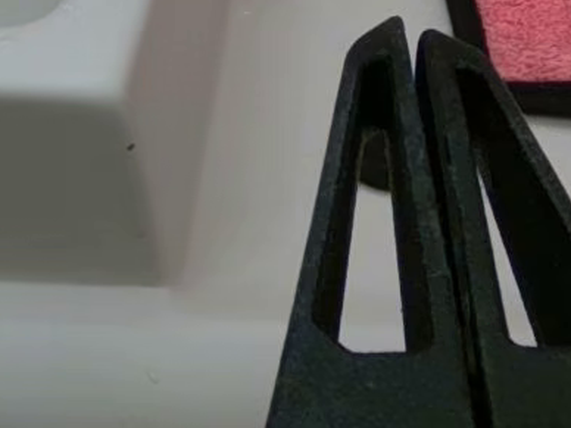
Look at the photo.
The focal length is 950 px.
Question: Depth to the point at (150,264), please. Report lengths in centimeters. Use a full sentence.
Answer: In this image, the depth of the point at (150,264) is roughly 19.4 centimeters.

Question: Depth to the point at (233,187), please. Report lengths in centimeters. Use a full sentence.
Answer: In this image, the depth of the point at (233,187) is roughly 22.1 centimeters.

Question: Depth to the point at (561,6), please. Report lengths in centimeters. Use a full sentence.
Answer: In this image, the depth of the point at (561,6) is roughly 24.6 centimeters.

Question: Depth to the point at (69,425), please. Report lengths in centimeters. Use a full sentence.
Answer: In this image, the depth of the point at (69,425) is roughly 18.2 centimeters.

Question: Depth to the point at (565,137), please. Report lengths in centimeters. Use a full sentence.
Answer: In this image, the depth of the point at (565,137) is roughly 22.4 centimeters.

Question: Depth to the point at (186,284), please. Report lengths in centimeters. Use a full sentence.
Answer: In this image, the depth of the point at (186,284) is roughly 20.2 centimeters.

